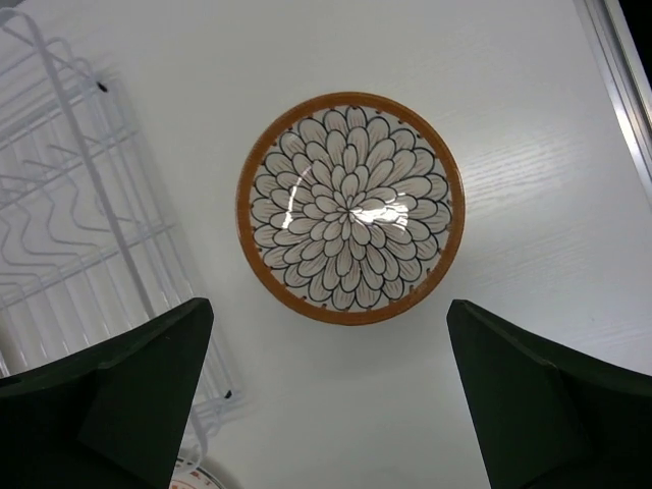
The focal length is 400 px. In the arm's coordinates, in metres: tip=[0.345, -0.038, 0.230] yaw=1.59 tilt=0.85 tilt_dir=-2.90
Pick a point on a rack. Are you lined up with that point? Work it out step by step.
Rack: at (94, 262)
Where the gripper would land if it went straight down: (389, 263)
Gap right in the image ≈ -0.339 m
Gap up in the image ≈ -0.001 m
Image right, in the arm's axes = (cos(yaw), sin(yaw)) = (cos(1.59), sin(1.59)) = (-0.019, 1.000)
Image up, in the arm's axes = (-sin(yaw), cos(yaw)) = (-1.000, -0.019)
Move = gap right * image right + gap up * image up = -0.339 * (-0.019, 1.000) + (-0.001) * (-1.000, -0.019) = (0.007, -0.339) m
Goal = tip + move = (0.345, -0.038) + (0.007, -0.339) = (0.352, -0.377) m
Distance to move = sqrt(0.007^2 + (-0.339)^2) = 0.339 m
Lined up (within 0.02 m)? 0.339 >= 0.02, so no
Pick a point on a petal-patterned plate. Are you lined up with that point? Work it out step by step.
Petal-patterned plate: at (351, 194)
Where the gripper would land if it went straight down: (389, 263)
Gap right in the image ≈ -0.036 m
Gap up in the image ≈ 0.067 m
Image right, in the arm's axes = (cos(yaw), sin(yaw)) = (cos(1.59), sin(1.59)) = (-0.019, 1.000)
Image up, in the arm's axes = (-sin(yaw), cos(yaw)) = (-1.000, -0.019)
Move = gap right * image right + gap up * image up = -0.036 * (-0.019, 1.000) + 0.067 * (-1.000, -0.019) = (-0.066, -0.037) m
Goal = tip + move = (0.345, -0.038) + (-0.066, -0.037) = (0.279, -0.075) m
Distance to move = sqrt((-0.066)^2 + (-0.037)^2) = 0.076 m
Lined up (within 0.02 m)? 0.076 >= 0.02, so no
